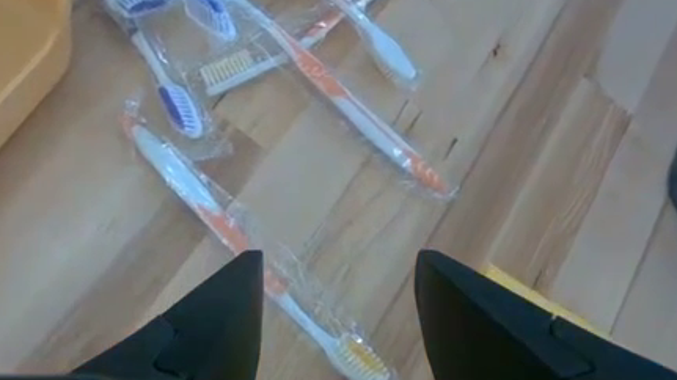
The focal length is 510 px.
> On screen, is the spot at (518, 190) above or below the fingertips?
above
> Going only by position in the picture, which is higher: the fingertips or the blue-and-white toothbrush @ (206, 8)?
the blue-and-white toothbrush @ (206, 8)
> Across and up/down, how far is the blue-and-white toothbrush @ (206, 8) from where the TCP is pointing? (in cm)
5.3 left, 4.8 up
